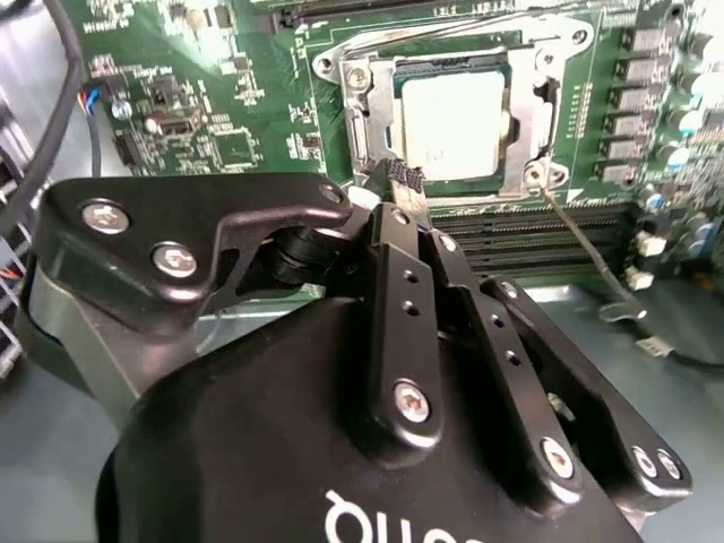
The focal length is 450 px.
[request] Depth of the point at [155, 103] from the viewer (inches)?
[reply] 7.1 inches
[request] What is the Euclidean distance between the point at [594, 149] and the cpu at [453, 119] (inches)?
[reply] 2.6 inches
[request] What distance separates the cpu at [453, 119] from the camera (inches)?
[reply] 7.0 inches
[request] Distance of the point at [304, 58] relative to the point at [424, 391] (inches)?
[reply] 5.8 inches
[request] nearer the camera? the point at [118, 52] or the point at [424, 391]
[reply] the point at [424, 391]
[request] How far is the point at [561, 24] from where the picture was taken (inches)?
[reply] 6.4 inches
